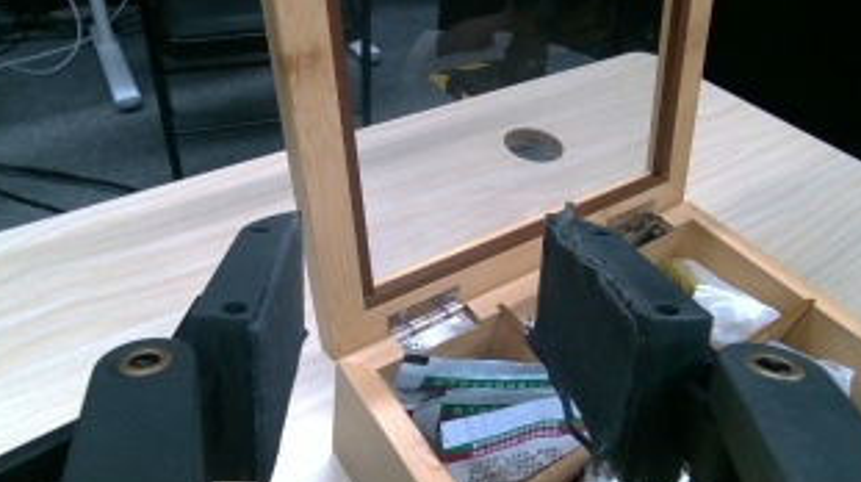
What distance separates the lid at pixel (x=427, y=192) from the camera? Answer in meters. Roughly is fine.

It's roughly 0.25 m from the lens.

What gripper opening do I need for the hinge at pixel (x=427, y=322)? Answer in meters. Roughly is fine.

0.02 m wide.

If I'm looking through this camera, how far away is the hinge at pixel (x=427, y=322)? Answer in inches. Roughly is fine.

Around 10 in.

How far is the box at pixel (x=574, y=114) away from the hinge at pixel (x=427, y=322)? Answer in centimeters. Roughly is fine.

Just about 12 cm.

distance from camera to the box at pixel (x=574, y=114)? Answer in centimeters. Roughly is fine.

The camera is 29 cm from the box at pixel (x=574, y=114).

